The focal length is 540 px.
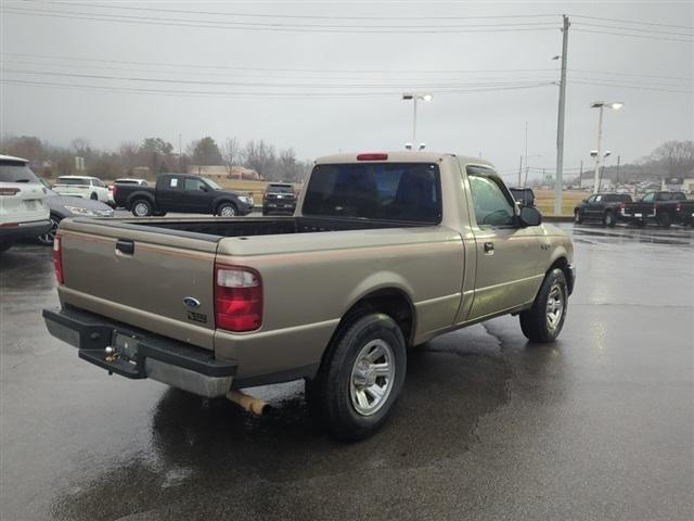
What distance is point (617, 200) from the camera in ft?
92.2

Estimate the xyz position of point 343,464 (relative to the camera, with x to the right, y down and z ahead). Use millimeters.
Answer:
(-23, 1246, 3299)

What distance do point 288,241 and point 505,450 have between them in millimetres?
1978

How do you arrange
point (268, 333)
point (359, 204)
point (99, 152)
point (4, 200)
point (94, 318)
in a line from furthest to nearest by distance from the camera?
1. point (99, 152)
2. point (4, 200)
3. point (359, 204)
4. point (94, 318)
5. point (268, 333)

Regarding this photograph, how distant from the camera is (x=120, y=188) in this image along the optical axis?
76.2ft

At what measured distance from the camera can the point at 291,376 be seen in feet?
10.2

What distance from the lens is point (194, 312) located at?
297 cm

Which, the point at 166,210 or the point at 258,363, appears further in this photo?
the point at 166,210

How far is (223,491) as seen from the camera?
2.97m

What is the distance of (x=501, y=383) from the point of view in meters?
4.75

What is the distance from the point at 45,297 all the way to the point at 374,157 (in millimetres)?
5525

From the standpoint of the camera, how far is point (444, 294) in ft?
13.5

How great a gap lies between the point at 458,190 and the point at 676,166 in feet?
292

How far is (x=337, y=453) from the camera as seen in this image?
135 inches

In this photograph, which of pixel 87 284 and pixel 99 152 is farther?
pixel 99 152

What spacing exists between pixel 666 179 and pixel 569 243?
256 feet

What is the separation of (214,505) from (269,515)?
31 centimetres

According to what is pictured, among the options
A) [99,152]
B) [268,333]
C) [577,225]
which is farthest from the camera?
[99,152]

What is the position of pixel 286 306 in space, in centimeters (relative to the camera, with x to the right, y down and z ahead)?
(-33, 25, 297)

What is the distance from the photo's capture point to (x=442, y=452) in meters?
3.47

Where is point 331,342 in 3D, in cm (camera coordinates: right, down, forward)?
(-10, 52, 339)

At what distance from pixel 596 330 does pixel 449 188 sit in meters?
3.53
